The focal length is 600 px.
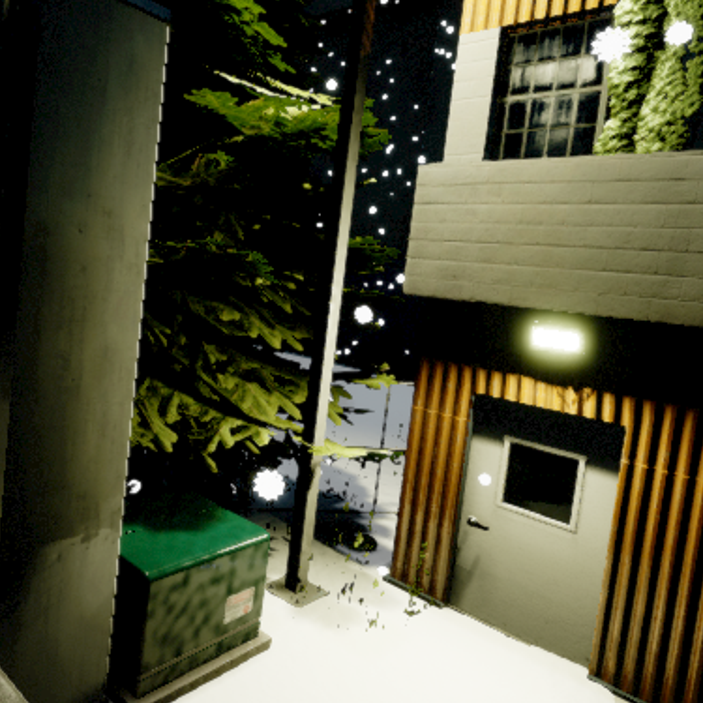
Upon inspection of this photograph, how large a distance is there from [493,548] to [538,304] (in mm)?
2734

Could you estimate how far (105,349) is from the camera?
3.96m

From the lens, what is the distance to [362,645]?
598 centimetres

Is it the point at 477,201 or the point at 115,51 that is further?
the point at 477,201

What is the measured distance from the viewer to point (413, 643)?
6.21 m

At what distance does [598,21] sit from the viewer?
6.26 m

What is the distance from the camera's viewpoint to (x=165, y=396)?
20.6ft

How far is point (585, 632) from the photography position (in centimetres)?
652

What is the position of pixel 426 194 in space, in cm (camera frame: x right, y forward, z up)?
(82, 700, 183)

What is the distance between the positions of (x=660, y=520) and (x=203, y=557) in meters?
4.13

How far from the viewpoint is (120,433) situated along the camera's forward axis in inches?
165

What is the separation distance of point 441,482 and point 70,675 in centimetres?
436

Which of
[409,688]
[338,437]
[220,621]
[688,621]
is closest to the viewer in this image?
[220,621]

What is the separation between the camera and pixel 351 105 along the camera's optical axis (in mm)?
6076

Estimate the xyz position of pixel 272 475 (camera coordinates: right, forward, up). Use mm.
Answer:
(-315, 2322, -471)

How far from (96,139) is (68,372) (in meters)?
1.54

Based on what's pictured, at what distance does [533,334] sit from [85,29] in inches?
193

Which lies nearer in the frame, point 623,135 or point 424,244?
point 623,135

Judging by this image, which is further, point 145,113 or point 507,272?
point 507,272

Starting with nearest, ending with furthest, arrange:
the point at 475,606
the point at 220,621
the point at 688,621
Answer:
the point at 220,621 → the point at 688,621 → the point at 475,606

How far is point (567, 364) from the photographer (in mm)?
6350

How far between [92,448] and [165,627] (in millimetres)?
1633

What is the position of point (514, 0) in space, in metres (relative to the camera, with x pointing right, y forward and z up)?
(1.72, 6.58, 3.79)
